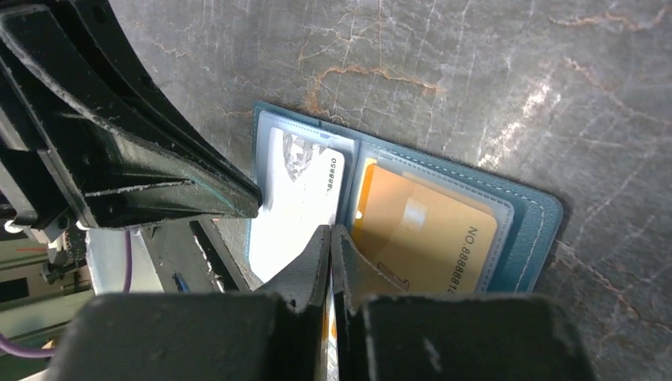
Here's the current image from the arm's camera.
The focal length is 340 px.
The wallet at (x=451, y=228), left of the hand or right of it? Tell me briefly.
To line up with the wallet at (x=451, y=228), the gripper must shift right.
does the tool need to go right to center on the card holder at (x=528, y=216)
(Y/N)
Y
